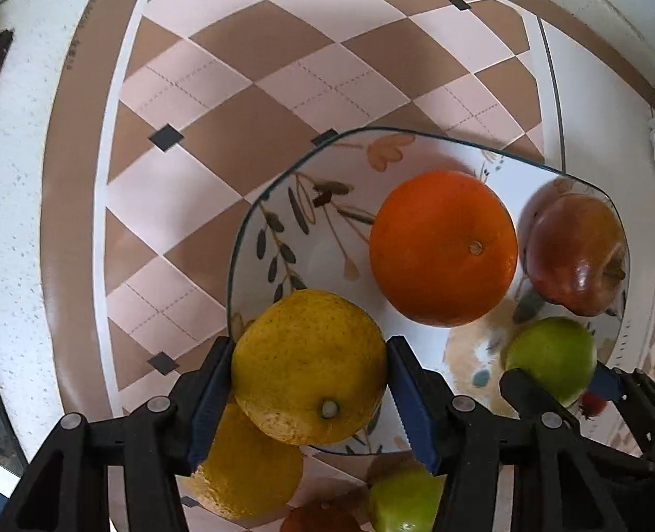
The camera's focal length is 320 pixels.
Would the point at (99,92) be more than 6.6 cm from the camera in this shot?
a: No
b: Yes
b
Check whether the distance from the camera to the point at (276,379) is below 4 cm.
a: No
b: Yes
a
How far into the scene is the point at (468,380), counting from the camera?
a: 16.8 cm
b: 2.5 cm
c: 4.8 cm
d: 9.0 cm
a
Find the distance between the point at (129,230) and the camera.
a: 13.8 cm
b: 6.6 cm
a
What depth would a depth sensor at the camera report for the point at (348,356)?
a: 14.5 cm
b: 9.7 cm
b
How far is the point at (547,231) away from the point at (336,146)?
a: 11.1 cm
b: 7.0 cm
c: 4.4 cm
a
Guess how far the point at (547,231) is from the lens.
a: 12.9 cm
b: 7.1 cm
a
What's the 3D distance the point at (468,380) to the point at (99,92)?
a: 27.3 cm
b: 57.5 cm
a
